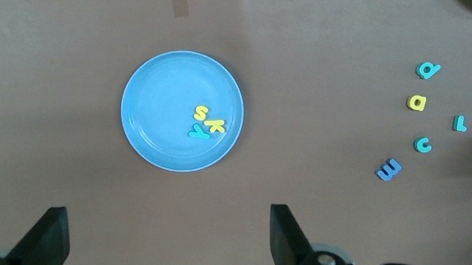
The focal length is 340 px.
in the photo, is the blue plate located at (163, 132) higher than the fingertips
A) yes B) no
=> A) yes
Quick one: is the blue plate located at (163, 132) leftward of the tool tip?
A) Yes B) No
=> A) Yes
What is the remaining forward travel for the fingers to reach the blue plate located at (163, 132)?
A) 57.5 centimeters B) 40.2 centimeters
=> B) 40.2 centimeters
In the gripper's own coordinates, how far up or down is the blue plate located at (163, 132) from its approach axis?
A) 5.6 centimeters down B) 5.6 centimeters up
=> A) 5.6 centimeters down
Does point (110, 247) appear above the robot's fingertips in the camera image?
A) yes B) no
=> B) no
